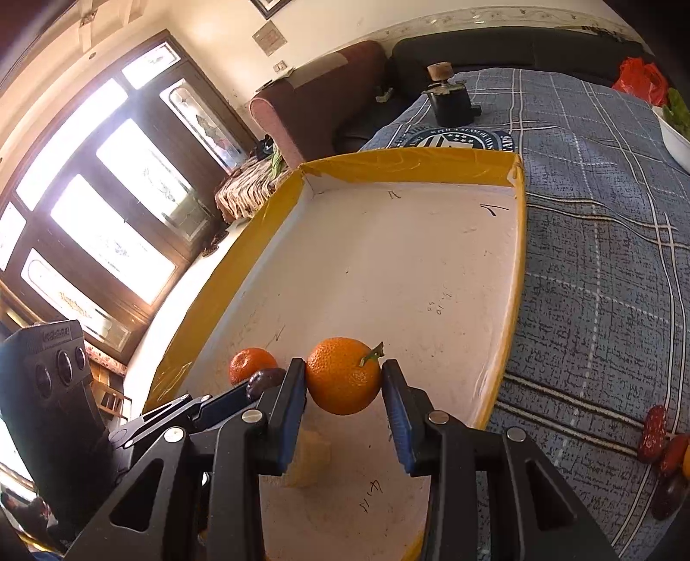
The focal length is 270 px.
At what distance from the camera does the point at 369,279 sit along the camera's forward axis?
19.4 centimetres

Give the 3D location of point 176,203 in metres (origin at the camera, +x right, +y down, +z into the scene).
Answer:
(-1.806, -1.046, 2.365)

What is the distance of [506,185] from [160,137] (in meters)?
3.152

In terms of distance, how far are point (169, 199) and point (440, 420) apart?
3119 mm

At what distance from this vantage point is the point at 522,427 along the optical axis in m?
0.100

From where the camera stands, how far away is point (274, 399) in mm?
89

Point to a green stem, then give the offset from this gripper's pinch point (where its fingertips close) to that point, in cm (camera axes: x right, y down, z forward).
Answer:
[371,354], offset (1.2, -1.2, -1.6)

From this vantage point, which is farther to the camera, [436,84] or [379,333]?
[436,84]

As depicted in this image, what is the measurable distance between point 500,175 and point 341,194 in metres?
0.164

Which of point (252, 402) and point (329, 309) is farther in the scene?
point (329, 309)

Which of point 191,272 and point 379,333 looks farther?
point 191,272

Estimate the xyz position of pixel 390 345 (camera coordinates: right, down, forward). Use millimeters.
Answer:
(30, 29, 159)

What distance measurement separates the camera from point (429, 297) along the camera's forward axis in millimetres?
165

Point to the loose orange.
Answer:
(250,365)

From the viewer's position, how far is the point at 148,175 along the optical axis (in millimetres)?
2017

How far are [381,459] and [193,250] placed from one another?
10.190 feet

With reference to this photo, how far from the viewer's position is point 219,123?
7.710ft

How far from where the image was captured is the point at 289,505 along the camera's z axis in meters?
0.124

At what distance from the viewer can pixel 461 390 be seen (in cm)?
12.5
